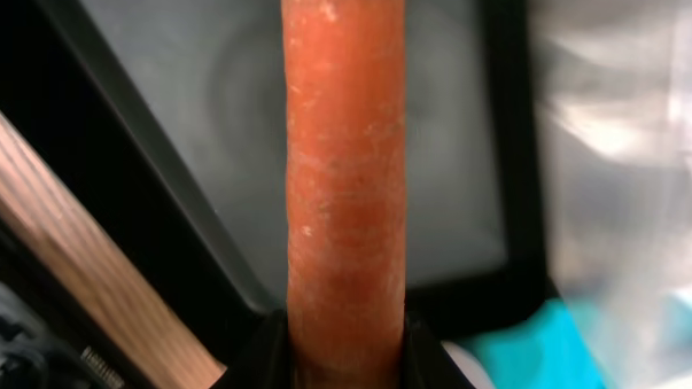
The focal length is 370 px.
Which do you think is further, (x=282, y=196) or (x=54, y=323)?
(x=54, y=323)

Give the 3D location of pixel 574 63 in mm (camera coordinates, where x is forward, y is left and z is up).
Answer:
(162, -99, 57)

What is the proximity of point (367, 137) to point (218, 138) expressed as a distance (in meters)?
0.14

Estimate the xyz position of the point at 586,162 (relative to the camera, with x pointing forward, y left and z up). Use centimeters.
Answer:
(18.7, -12.1, 1.6)

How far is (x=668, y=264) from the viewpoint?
0.22 meters

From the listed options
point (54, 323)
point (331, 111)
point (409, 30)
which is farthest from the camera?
point (54, 323)

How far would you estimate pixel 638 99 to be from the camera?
16.9cm

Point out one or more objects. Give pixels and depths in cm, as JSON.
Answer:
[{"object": "close orange carrot", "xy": [346, 196], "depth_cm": 7.1}, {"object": "shallow black tray", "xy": [207, 104], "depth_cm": 17.8}]

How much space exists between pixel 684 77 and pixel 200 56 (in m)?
0.21

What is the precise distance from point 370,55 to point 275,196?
0.15 m

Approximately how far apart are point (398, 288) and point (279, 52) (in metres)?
0.13

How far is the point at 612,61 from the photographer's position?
0.528 feet

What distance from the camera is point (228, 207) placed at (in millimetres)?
211

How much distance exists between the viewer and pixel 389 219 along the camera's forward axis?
2.90 inches

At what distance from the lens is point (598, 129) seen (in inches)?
6.98

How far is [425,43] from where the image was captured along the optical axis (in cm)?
16.0

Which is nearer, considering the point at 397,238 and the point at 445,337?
the point at 397,238

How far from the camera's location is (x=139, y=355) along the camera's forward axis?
0.941 feet
